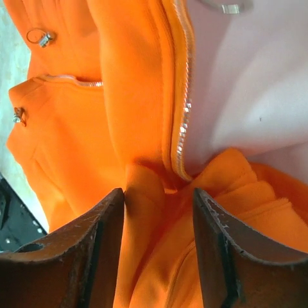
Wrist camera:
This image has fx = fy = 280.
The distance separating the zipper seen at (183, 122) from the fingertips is 0.042 m.
